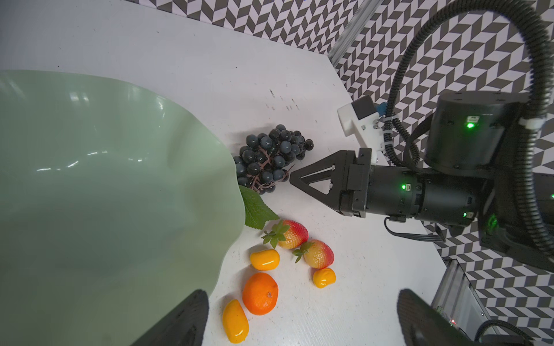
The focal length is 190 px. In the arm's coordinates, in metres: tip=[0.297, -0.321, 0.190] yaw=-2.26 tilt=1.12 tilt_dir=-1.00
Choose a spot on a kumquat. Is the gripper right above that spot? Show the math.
Kumquat: at (235, 320)
Spot straight below the gripper: (212, 303)
Gap right in the picture ≈ 0.022 m
Gap up in the picture ≈ -0.014 m
Picture right, in the arm's axes = (cos(yaw), sin(yaw)) = (cos(-2.26), sin(-2.26)) = (-0.636, -0.772)
Picture up, in the arm's axes = (-sin(yaw), cos(yaw)) = (0.772, -0.636)
Move = gap right · picture right + gap up · picture up = 0.022 · (-0.636, -0.772) + (-0.014) · (0.772, -0.636) = (-0.025, -0.008) m
Goal = tip + move = (0.297, -0.321) + (-0.025, -0.008) = (0.272, -0.329) m
Length of the move = √((-0.025)² + (-0.008)²) = 0.026 m
Lined up (within 0.02 m)? 0.026 ≥ 0.02, so no
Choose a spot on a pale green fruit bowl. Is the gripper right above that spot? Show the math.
Pale green fruit bowl: at (104, 195)
Spot straight below the gripper: (212, 303)
Gap right in the picture ≈ -0.123 m
Gap up in the picture ≈ 0.083 m
Picture right, in the arm's axes = (cos(yaw), sin(yaw)) = (cos(-2.26), sin(-2.26)) = (-0.636, -0.772)
Picture up, in the arm's axes = (-sin(yaw), cos(yaw)) = (0.772, -0.636)
Move = gap right · picture right + gap up · picture up = -0.123 · (-0.636, -0.772) + 0.083 · (0.772, -0.636) = (0.142, 0.042) m
Goal = tip + move = (0.297, -0.321) + (0.142, 0.042) = (0.439, -0.279) m
Length of the move = √(0.142² + 0.042²) = 0.148 m
Lined up (within 0.02 m)? 0.148 ≥ 0.02, so no
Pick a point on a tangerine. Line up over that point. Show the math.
Tangerine: at (260, 293)
Spot straight below the gripper: (212, 303)
Gap right in the picture ≈ 0.043 m
Gap up in the picture ≈ 0.009 m
Picture right, in the arm's axes = (cos(yaw), sin(yaw)) = (cos(-2.26), sin(-2.26)) = (-0.636, -0.772)
Picture up, in the arm's axes = (-sin(yaw), cos(yaw)) = (0.772, -0.636)
Move = gap right · picture right + gap up · picture up = 0.043 · (-0.636, -0.772) + 0.009 · (0.772, -0.636) = (-0.020, -0.039) m
Goal = tip + move = (0.297, -0.321) + (-0.020, -0.039) = (0.277, -0.360) m
Length of the move = √((-0.020)² + (-0.039)²) = 0.044 m
Lined up before moving (within 0.02 m)? 0.044 ≥ 0.02, so no
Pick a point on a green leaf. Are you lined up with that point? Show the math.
Green leaf: at (257, 210)
Spot straight below the gripper: (212, 303)
Gap right in the picture ≈ 0.032 m
Gap up in the picture ≈ 0.099 m
Picture right, in the arm's axes = (cos(yaw), sin(yaw)) = (cos(-2.26), sin(-2.26)) = (-0.636, -0.772)
Picture up, in the arm's axes = (-sin(yaw), cos(yaw)) = (0.772, -0.636)
Move = gap right · picture right + gap up · picture up = 0.032 · (-0.636, -0.772) + 0.099 · (0.772, -0.636) = (0.056, -0.088) m
Goal = tip + move = (0.297, -0.321) + (0.056, -0.088) = (0.353, -0.409) m
Length of the move = √(0.056² + (-0.088)²) = 0.104 m
Lined up (within 0.02 m)? 0.104 ≥ 0.02, so no
